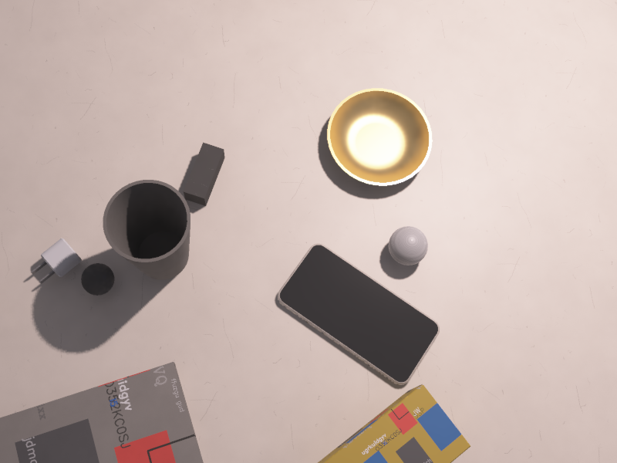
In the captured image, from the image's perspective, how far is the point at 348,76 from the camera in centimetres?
84.1

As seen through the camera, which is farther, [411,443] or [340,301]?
[340,301]

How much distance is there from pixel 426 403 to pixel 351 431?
94 millimetres

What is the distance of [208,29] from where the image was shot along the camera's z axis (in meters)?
0.846

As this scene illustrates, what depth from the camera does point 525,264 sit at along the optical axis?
31.11 inches

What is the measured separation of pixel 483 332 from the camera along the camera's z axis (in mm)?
766

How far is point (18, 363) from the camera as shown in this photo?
72.8 cm

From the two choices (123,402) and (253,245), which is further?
(253,245)

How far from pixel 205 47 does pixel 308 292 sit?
301 mm

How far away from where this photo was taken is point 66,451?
2.278 ft

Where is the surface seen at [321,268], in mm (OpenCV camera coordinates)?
(13, 37, 766)

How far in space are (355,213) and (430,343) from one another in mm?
155

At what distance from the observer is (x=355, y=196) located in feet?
2.625

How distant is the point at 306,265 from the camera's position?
30.15 inches

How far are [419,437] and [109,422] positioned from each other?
0.936ft

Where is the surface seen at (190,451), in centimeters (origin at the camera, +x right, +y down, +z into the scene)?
(-11.0, 20.4, 70.1)

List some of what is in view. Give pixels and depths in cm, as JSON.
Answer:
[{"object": "ball", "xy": [408, 245], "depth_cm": 74.7}, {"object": "block", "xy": [203, 174], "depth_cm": 77.1}, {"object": "phone", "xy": [359, 313], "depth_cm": 75.5}, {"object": "cup", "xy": [150, 228], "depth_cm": 75.6}]

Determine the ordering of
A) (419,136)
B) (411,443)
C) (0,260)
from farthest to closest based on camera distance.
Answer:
1. (419,136)
2. (0,260)
3. (411,443)
